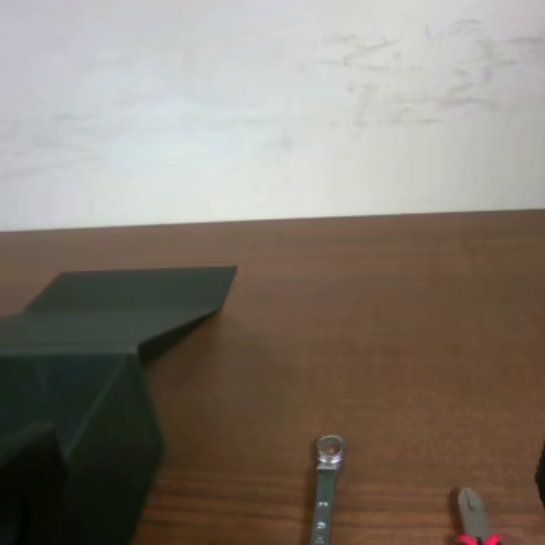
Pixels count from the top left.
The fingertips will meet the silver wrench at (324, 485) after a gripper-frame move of 1.4 cm to the right, 17.4 cm down and 14.8 cm forward.
